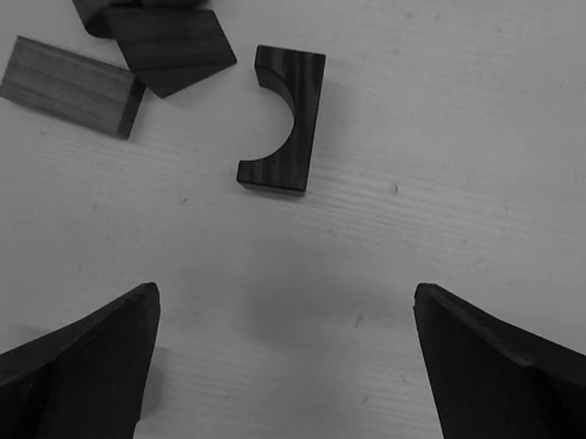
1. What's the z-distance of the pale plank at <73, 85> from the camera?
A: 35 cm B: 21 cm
B
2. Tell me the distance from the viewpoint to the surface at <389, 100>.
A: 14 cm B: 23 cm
B
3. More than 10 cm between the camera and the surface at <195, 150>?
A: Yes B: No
A
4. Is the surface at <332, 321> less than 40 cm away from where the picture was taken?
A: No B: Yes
B
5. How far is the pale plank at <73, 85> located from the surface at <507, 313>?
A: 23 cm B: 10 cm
A
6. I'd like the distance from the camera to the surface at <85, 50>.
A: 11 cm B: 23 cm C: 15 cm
B
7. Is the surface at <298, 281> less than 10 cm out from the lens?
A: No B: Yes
A
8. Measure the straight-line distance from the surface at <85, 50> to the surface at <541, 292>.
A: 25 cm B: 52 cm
A
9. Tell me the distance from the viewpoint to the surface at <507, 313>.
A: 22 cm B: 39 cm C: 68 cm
A
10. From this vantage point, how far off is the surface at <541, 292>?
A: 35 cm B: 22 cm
B
